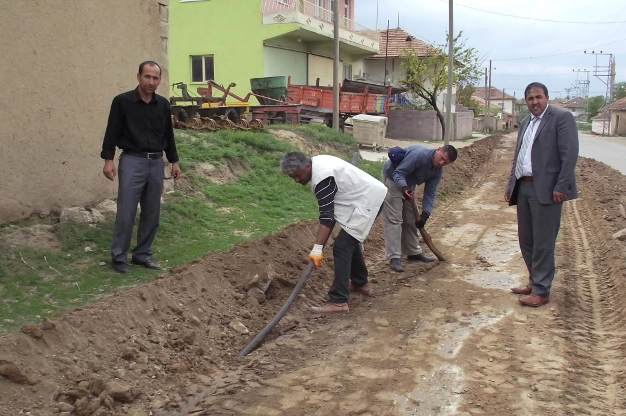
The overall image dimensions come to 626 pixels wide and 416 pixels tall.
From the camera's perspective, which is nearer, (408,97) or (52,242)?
(52,242)

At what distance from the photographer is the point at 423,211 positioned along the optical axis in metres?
6.65

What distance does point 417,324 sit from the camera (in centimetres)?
498

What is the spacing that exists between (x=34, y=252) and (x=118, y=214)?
2.61 ft

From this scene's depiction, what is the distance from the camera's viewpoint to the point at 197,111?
48.7 ft

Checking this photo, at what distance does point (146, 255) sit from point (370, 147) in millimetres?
15185

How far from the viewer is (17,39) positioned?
5.73 m

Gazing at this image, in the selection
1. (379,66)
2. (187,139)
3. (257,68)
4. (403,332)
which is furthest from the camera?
(379,66)

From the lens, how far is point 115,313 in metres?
4.29

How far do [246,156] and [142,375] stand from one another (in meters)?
6.54

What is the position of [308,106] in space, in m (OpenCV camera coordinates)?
(-0.15, -3.56, 20.50)

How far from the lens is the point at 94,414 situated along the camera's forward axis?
11.3 feet

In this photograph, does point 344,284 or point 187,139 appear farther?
point 187,139

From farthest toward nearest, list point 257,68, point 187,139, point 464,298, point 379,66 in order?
1. point 379,66
2. point 257,68
3. point 187,139
4. point 464,298

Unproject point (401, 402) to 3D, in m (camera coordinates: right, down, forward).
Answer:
(0.55, 1.21, 3.63)

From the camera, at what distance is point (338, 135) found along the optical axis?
15293 mm

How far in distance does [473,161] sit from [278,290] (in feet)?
49.5

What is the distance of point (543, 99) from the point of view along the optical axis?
5.23 m

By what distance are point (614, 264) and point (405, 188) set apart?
105 inches

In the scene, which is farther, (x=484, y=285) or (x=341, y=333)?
(x=484, y=285)

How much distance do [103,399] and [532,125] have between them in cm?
422

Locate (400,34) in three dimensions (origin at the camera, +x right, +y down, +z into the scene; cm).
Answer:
(576, -1139, 3833)

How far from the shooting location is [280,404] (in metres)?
3.68
